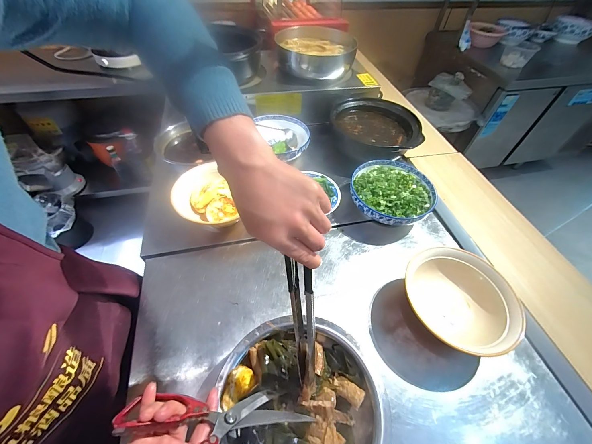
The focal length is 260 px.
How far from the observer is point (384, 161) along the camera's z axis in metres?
0.74

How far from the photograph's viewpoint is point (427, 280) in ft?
1.81

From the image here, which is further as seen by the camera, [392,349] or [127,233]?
[127,233]

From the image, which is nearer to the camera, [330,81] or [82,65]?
[330,81]

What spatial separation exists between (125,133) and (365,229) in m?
1.28

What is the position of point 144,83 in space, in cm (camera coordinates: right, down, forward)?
(-70.9, -64.9, 121.1)

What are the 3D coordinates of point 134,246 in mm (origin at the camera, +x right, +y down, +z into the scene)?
(-944, 144, 1511)

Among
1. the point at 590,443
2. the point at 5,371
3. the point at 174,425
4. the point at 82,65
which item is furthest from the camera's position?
the point at 82,65

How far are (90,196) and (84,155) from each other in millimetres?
321

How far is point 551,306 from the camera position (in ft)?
1.79

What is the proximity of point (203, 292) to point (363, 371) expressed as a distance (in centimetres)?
35.4

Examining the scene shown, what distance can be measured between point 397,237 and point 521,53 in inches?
53.56

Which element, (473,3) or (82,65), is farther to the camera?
(473,3)

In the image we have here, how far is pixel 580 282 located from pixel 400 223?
403mm

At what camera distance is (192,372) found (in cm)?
46.8

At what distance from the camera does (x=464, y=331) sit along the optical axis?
51.0 centimetres

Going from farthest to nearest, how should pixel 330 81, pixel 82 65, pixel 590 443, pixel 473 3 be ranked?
pixel 473 3 → pixel 82 65 → pixel 330 81 → pixel 590 443

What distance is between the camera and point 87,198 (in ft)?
4.95

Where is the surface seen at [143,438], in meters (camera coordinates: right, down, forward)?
(-0.180, 0.256, 0.305)

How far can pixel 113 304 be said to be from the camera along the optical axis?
1.623 feet

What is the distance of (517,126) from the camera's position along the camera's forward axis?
1455 millimetres

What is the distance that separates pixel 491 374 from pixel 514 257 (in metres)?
0.29

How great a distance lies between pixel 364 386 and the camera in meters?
0.43
